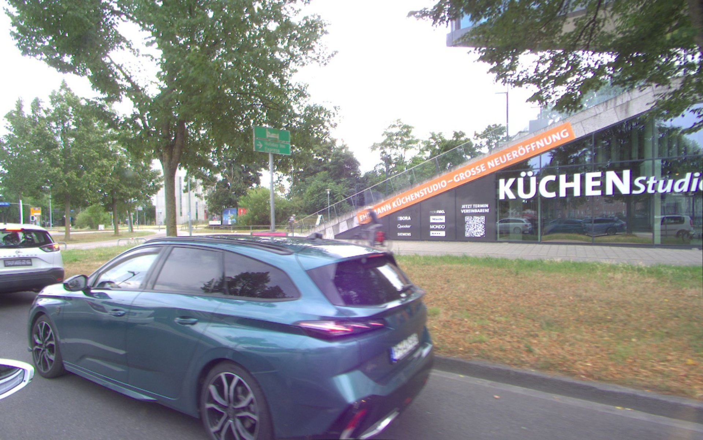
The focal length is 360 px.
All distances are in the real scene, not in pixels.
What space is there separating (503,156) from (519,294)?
40.5 ft

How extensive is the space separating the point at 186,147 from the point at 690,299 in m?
11.1

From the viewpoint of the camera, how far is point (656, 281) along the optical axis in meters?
7.87

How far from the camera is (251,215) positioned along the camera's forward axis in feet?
173

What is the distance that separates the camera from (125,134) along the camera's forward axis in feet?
31.3

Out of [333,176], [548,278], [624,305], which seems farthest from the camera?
[333,176]

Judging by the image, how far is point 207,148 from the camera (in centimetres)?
981

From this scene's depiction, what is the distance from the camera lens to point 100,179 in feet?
104

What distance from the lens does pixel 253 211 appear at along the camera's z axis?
5258 cm

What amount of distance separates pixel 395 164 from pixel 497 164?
1449 inches

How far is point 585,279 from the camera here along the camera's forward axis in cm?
807

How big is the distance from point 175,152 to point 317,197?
42974 millimetres

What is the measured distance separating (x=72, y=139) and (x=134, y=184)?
9.89m

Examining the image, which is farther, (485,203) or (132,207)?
(132,207)

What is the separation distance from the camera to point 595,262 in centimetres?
997

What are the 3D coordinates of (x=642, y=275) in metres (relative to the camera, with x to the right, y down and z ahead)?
(6.70, 1.09, 8.29)

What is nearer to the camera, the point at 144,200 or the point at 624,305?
the point at 624,305

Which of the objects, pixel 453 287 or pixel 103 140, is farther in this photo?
pixel 103 140

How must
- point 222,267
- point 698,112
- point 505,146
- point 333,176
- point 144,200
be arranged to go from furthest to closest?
point 333,176
point 144,200
point 505,146
point 698,112
point 222,267

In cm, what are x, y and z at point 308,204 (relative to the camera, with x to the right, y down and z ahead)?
(-626, -312, 5209)

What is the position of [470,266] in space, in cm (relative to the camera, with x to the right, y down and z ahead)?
(333, 107, 1012)

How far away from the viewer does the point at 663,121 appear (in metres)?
7.26

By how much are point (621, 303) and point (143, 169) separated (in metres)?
41.9
